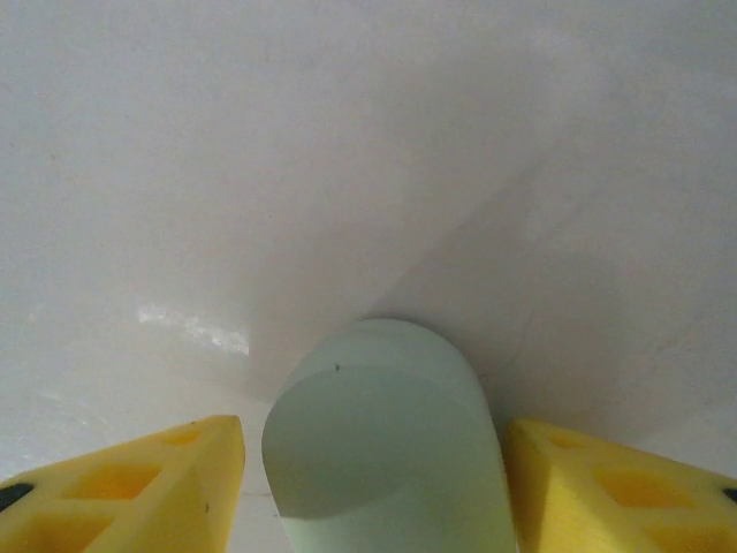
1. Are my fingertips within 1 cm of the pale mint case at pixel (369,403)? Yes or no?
no
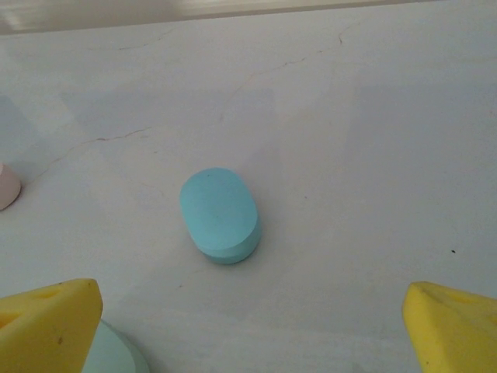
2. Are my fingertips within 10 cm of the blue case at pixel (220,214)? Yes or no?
yes
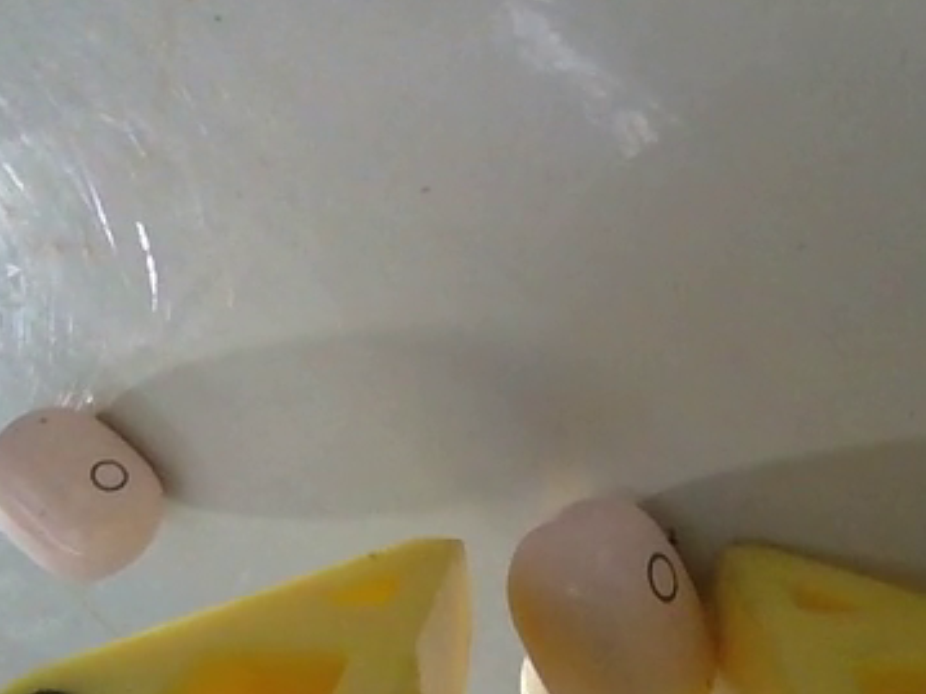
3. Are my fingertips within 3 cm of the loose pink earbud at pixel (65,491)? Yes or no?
no
